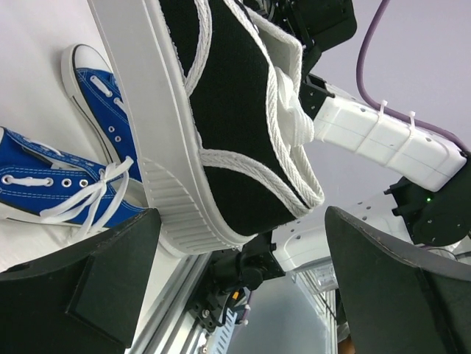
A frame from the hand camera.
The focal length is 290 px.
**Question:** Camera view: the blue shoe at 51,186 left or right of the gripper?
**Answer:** left

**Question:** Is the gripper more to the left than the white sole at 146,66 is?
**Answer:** No

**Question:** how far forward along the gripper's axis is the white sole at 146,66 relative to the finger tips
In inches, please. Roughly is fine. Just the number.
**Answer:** 1

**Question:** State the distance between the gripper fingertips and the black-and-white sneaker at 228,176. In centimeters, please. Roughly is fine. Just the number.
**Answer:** 3

